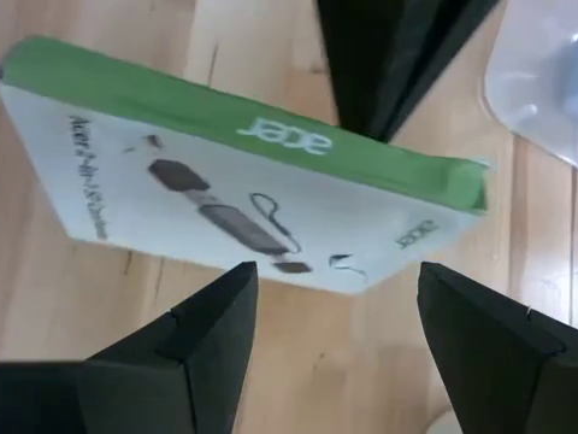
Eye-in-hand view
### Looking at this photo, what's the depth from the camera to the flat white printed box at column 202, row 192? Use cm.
10.4 centimetres

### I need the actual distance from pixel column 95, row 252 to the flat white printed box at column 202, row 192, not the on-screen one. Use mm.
75 millimetres

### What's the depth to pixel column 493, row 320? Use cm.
7.1 centimetres

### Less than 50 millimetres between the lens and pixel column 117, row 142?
No

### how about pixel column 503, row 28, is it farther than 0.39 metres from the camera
No

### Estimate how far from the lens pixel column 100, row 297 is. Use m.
0.153 metres

